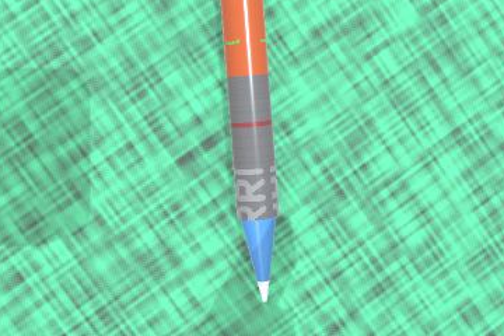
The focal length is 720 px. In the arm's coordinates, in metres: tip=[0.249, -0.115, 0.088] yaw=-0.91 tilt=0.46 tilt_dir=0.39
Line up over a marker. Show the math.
Marker: at (245, 45)
Going straight down, the gripper lands at: (203, 194)
Error right in the picture ≈ 0.012 m
Error up in the picture ≈ 0.041 m
Picture right, in the arm's axes = (cos(yaw), sin(yaw)) = (cos(-0.91), sin(-0.91)) = (0.614, -0.790)
Picture up, in the arm's axes = (-sin(yaw), cos(yaw)) = (0.790, 0.614)
Move = error right × picture right + error up × picture up = 0.012 × (0.614, -0.790) + 0.041 × (0.790, 0.614) = (0.040, 0.016) m
Target = tip + move = (0.249, -0.115) + (0.040, 0.016) = (0.289, -0.099) m
Distance to move = √(0.040² + 0.016²) = 0.043 m
Already lined up (within 0.02 m)? 0.043 ≥ 0.02, so no
